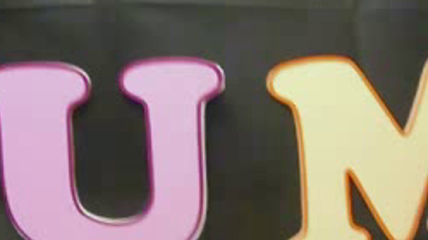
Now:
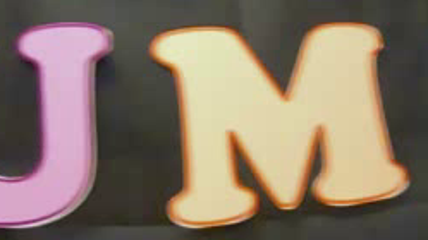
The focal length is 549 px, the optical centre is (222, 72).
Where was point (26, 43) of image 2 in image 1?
[130, 80]
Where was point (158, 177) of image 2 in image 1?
[273, 218]
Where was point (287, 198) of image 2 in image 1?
[401, 235]
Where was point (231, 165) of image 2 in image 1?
[347, 204]
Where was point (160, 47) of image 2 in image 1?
[275, 81]
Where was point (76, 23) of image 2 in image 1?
[184, 57]
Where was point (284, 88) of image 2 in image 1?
[402, 122]
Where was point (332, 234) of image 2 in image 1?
out of view
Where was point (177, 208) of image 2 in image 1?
out of view
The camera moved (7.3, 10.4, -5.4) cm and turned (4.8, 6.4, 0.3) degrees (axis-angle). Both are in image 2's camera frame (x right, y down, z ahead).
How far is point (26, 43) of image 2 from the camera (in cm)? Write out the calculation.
In image 1: (130, 80)
Lens distortion: too large to triangulate
Estimated depth ~ 68.1 cm
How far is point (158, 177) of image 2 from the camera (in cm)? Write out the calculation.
In image 1: (273, 218)
Lens distortion: too large to triangulate
Estimated depth ~ 67.7 cm
